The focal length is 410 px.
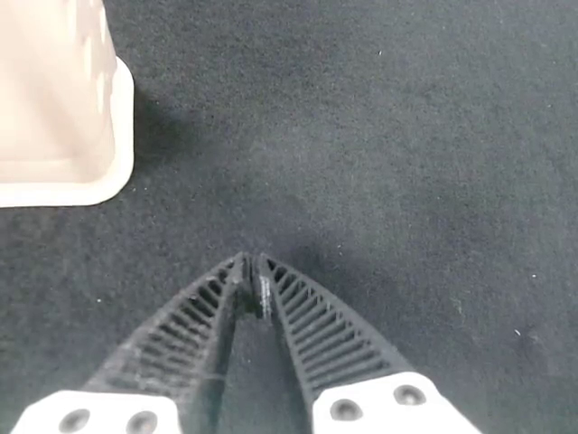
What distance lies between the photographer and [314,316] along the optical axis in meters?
0.10

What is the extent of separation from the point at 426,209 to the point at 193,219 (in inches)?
4.07

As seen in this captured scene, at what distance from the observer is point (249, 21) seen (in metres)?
0.20

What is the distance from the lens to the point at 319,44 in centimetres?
20.5

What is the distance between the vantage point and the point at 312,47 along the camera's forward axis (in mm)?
203

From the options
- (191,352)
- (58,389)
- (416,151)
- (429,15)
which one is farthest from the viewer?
(429,15)

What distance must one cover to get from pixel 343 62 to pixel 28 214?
154 millimetres

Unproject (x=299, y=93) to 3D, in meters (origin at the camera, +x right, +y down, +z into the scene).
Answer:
(0.007, -0.055, 0.193)

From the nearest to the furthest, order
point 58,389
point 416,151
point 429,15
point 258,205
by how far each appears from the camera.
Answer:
point 58,389 < point 258,205 < point 416,151 < point 429,15

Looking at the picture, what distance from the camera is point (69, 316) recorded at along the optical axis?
0.15m

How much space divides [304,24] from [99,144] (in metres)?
0.12

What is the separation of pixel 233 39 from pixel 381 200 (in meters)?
0.10

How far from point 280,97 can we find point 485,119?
0.11 m

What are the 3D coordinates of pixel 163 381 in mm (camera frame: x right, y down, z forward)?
(-25, 35, 85)

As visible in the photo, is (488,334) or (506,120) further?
(506,120)

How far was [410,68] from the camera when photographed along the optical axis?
8.29 inches

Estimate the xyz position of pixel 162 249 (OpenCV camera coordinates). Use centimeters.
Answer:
(-4.7, 1.5, 15.9)

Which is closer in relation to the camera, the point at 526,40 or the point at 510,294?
the point at 510,294

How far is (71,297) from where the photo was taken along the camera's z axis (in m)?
0.15

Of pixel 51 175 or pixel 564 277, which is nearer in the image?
pixel 51 175

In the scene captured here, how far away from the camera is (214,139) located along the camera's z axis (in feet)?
0.58

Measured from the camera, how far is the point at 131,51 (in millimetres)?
184

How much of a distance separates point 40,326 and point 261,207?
9.1 cm
